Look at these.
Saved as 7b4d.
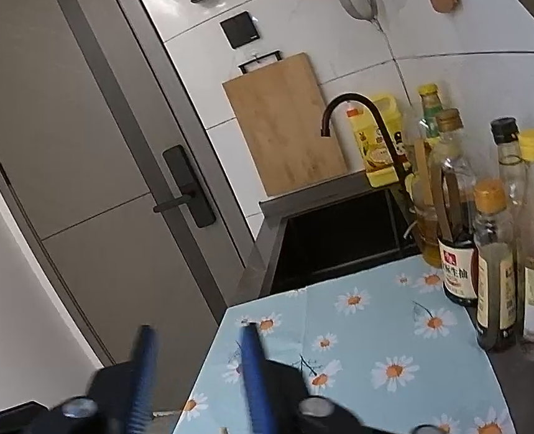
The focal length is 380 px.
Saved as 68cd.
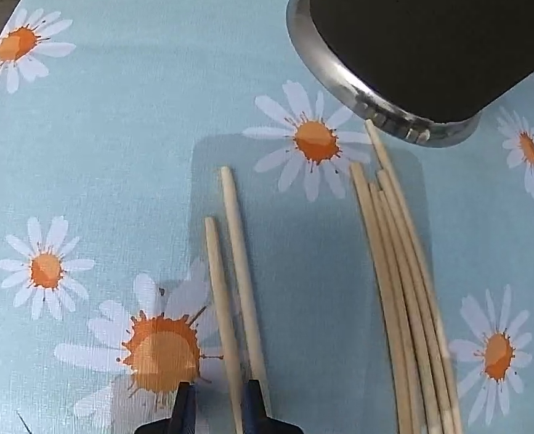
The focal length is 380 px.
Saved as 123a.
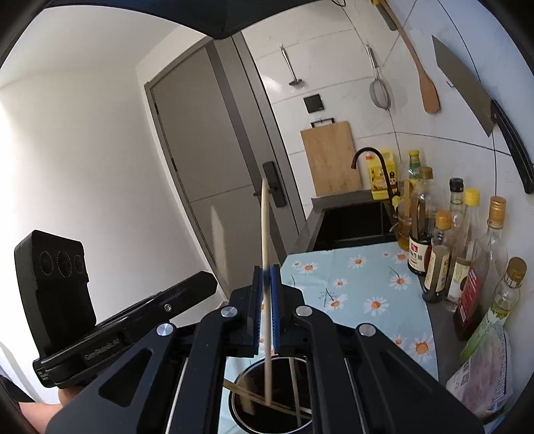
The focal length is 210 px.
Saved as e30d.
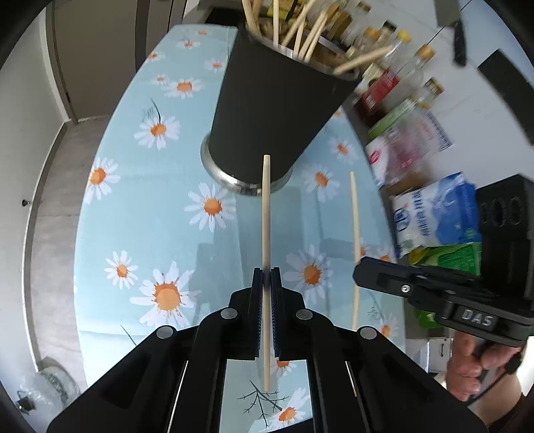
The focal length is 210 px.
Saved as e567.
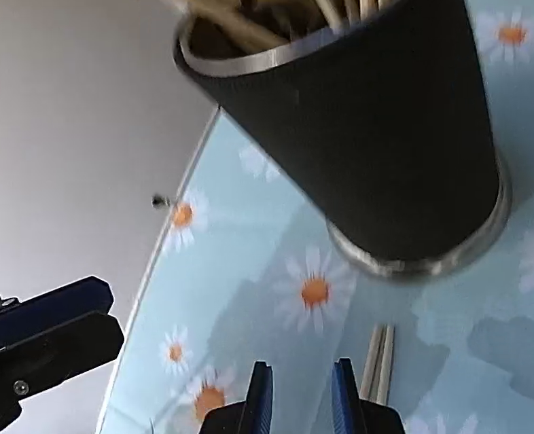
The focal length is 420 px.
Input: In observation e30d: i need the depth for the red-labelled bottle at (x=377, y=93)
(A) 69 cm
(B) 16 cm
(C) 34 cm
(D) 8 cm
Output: (C) 34 cm
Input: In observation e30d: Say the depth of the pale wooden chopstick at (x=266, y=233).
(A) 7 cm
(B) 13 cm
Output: (B) 13 cm
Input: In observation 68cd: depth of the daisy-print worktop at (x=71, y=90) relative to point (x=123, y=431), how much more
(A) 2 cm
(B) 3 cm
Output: (B) 3 cm
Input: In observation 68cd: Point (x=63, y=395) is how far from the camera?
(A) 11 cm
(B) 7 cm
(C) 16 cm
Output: (A) 11 cm
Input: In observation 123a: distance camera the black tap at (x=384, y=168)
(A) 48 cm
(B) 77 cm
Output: (B) 77 cm
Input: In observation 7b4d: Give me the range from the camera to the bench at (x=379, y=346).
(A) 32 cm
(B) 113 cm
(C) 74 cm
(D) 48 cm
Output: (D) 48 cm
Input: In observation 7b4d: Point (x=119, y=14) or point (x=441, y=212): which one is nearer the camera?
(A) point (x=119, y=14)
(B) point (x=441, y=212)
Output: (B) point (x=441, y=212)
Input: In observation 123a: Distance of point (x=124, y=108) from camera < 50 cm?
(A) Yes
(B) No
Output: (B) No
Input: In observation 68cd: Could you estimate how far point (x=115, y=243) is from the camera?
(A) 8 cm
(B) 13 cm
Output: (B) 13 cm
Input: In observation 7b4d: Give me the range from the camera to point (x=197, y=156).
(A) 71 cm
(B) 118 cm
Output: (B) 118 cm
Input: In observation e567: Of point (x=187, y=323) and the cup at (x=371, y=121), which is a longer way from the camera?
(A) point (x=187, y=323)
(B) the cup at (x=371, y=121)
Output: (A) point (x=187, y=323)
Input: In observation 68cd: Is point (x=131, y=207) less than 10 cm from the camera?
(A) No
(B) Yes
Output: (A) No
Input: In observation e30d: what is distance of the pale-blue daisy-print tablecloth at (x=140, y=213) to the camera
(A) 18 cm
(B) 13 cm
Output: (A) 18 cm
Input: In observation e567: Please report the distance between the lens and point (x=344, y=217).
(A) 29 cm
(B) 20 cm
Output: (B) 20 cm
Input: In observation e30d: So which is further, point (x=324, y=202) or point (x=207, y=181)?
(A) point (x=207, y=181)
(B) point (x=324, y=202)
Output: (B) point (x=324, y=202)
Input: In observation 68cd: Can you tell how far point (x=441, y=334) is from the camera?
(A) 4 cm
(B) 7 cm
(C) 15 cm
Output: (C) 15 cm
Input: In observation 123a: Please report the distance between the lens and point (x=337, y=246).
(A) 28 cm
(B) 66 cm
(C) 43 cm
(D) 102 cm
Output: (D) 102 cm
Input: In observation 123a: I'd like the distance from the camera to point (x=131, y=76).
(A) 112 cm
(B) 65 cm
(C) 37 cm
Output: (A) 112 cm
